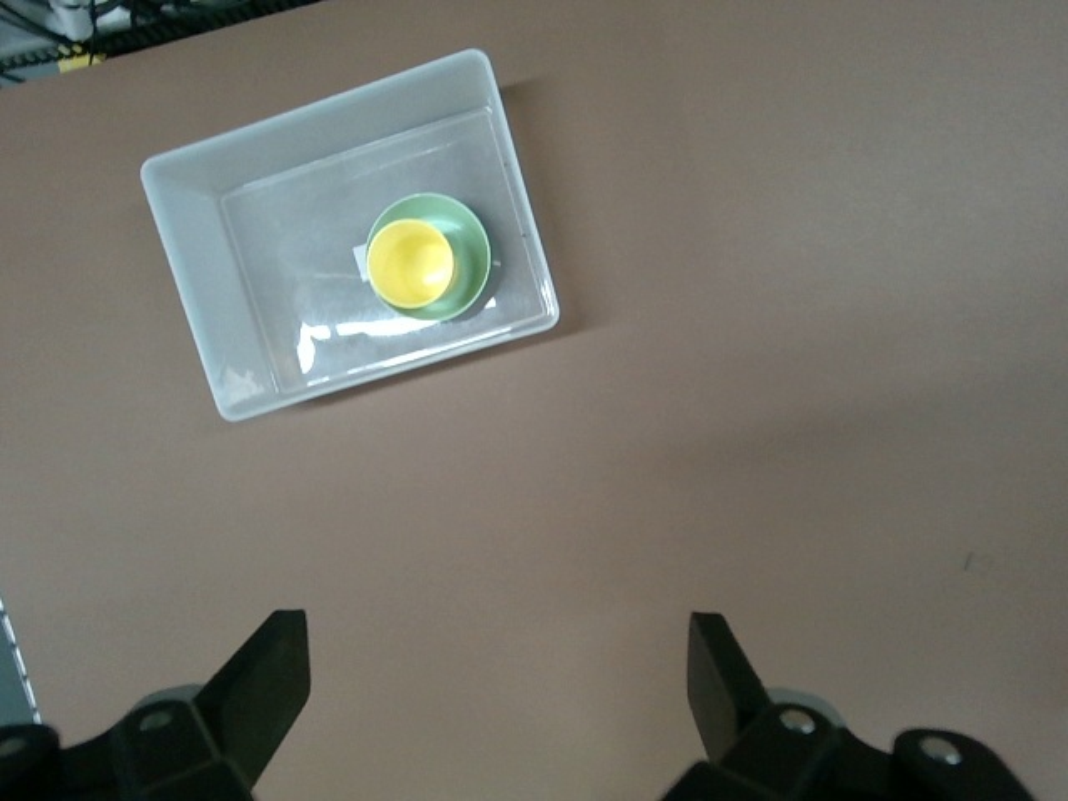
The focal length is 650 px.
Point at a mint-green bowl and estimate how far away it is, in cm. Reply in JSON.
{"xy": [439, 209], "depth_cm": 60.8}
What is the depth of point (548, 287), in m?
0.579
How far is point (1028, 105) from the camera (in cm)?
60.2
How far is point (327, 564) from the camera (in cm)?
69.2
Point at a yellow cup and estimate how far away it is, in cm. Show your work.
Pixel: (409, 254)
Opposite edges: (411, 219), (411, 307)
Size in pixels = 307 − 219 = 88 px
Actual size ≈ 7.7 cm
Depth = focal length × actual size ÷ size in pixels = 650 × 7.7 ÷ 88 = 56.9 cm
